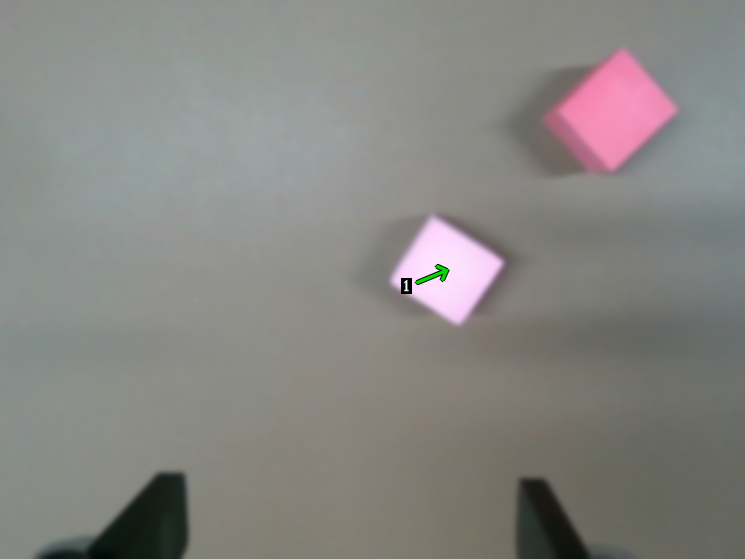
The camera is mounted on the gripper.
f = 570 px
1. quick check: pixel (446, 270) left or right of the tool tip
right
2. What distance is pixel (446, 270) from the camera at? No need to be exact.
about 43 cm
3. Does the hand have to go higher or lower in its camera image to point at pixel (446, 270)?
up
